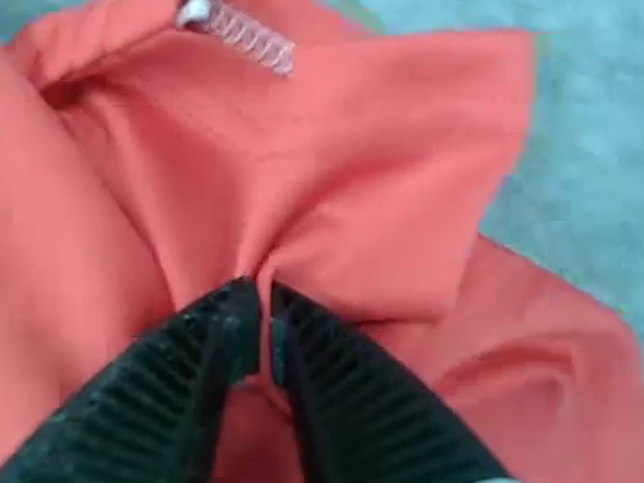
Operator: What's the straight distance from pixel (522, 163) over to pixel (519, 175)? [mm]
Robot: 3 millimeters
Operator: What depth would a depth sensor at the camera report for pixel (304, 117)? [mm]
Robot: 137 millimeters
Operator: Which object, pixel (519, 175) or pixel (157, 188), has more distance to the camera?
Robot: Pixel (519, 175)
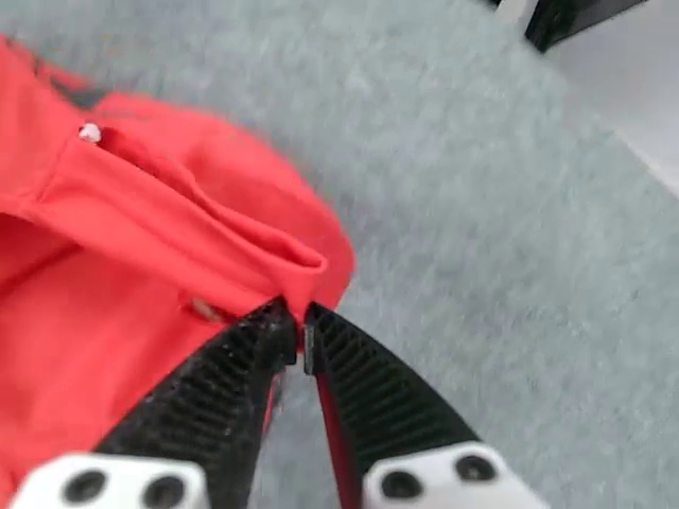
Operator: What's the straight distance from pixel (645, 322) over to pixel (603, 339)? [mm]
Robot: 42 millimeters
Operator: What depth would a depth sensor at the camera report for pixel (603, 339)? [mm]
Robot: 371 millimeters
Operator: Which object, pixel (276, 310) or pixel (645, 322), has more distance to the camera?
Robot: Pixel (645, 322)
